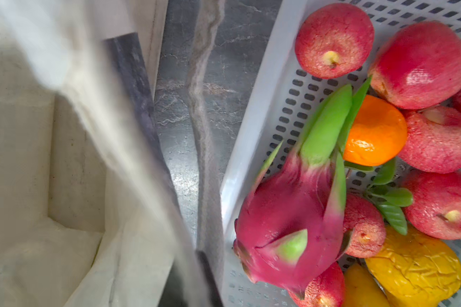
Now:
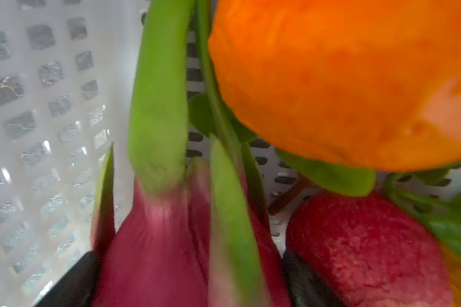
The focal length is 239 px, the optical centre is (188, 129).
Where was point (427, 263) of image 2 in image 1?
[378, 215]
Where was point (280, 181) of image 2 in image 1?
hidden
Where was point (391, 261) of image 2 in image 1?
[366, 211]
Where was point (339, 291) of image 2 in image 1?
[349, 220]
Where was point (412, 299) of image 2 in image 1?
[373, 223]
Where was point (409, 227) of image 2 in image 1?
[372, 204]
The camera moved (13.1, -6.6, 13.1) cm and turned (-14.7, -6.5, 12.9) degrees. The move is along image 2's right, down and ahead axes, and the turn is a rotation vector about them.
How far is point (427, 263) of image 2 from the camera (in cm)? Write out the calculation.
In image 1: (378, 215)
Lens distortion: small, but non-square pixels can throw off triangulation
Depth: about 7.9 cm
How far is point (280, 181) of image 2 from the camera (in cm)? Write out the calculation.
In image 1: hidden, so can't triangulate
Depth: about 12.0 cm
